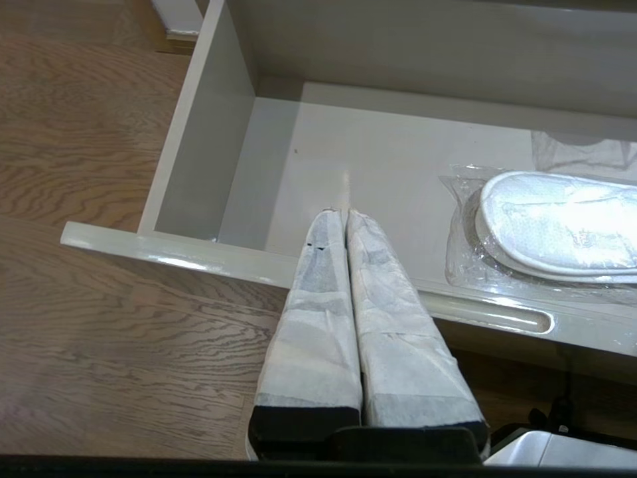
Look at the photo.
<question>The slippers @ (595, 226) is how far from the camera?</question>
<answer>465 mm</answer>
<question>Quick check: how far is the point at (179, 352) from the slippers @ (595, 226)?</question>
<answer>761 mm</answer>
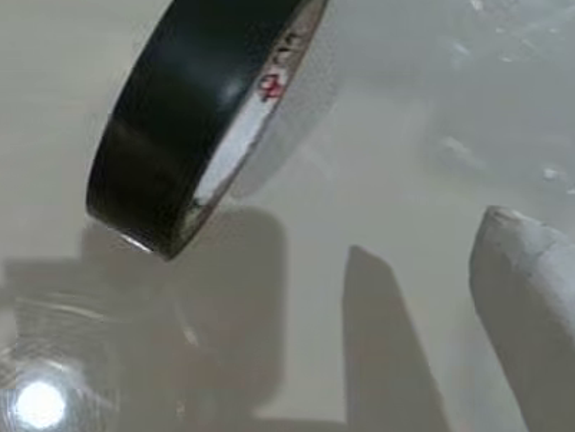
<question>The point at (403, 56) is how far from the camera?</question>
<answer>238 mm</answer>
<question>Quick check: how far is the point at (179, 356) from the point at (211, 65)?</question>
<answer>96 mm</answer>
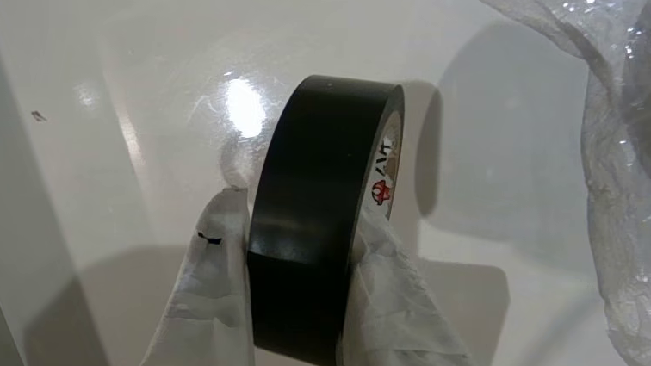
<question>The point at (164, 136) is how far from the camera?</question>
<answer>234 mm</answer>
<question>Quick check: how far is the point at (83, 232) from the point at (604, 147)?</question>
<answer>216 mm</answer>
